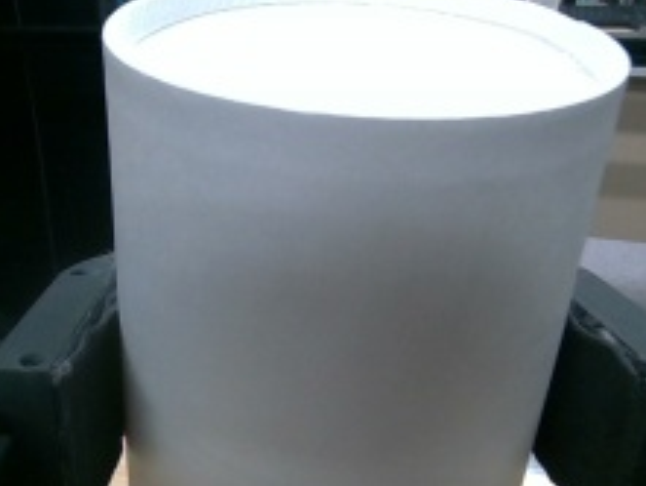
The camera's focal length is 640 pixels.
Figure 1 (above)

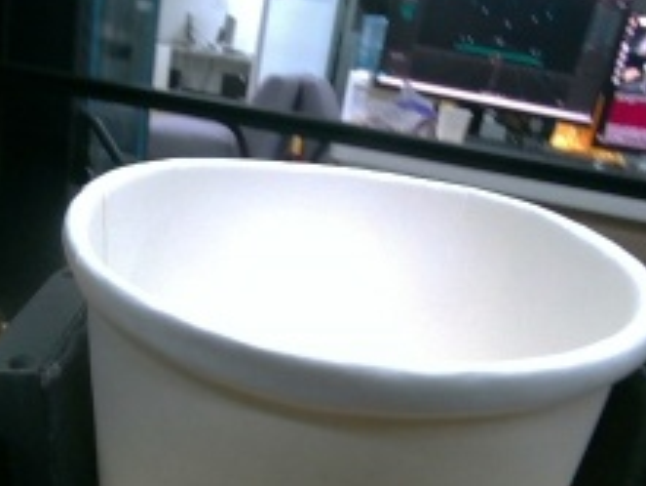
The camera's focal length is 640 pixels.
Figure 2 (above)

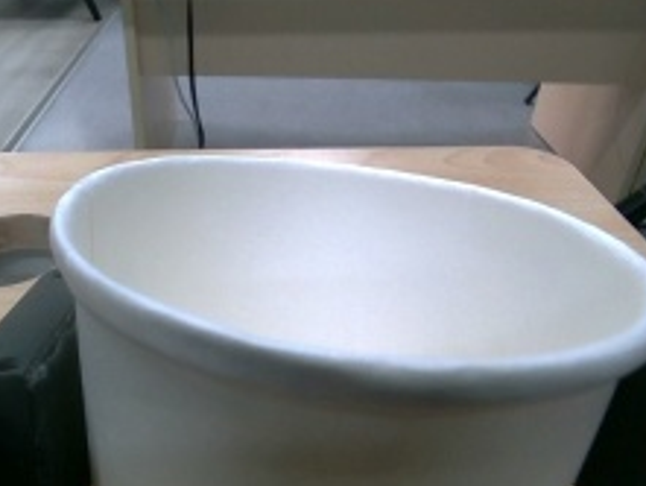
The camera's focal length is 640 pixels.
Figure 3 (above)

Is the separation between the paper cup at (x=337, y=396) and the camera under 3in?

yep

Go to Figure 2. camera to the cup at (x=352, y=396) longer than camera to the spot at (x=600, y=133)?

nope

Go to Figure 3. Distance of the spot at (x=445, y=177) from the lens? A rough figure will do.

about 12in

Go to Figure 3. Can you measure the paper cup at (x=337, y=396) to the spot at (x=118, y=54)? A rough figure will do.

about 105in

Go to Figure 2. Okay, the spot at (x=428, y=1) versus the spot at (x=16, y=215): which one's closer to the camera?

the spot at (x=16, y=215)

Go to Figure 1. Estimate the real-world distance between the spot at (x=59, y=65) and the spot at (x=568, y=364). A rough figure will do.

about 48in

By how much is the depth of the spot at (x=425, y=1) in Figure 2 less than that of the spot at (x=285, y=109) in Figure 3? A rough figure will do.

14in

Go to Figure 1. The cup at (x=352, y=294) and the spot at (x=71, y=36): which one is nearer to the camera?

the cup at (x=352, y=294)

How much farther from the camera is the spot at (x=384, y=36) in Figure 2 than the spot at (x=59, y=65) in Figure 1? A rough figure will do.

24in

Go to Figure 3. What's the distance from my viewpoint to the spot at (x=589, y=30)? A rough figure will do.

about 55in

